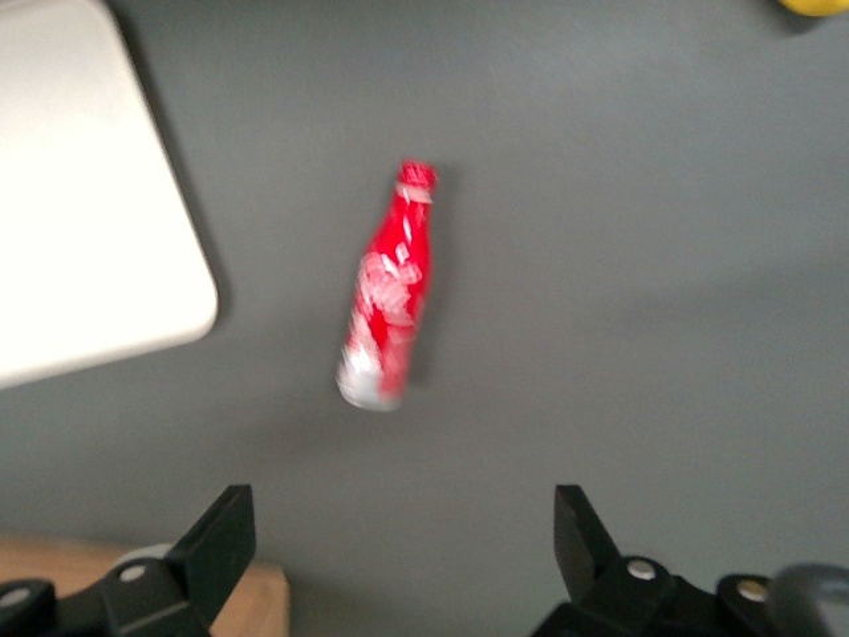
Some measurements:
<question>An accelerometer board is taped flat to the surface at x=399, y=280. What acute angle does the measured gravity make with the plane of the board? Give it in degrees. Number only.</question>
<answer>83</answer>
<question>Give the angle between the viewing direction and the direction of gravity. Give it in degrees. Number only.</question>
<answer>17</answer>
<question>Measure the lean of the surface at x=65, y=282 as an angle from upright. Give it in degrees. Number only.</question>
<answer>90</answer>
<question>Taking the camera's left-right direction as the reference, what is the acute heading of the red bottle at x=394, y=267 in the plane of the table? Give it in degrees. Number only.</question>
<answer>76</answer>
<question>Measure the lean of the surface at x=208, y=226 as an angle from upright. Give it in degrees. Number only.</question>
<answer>90</answer>
